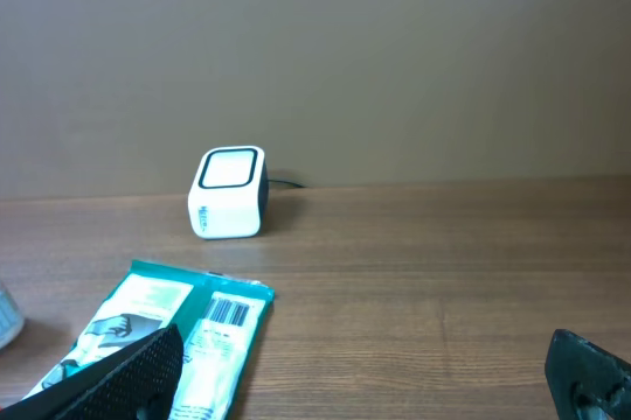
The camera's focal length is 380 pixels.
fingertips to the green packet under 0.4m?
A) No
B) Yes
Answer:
B) Yes
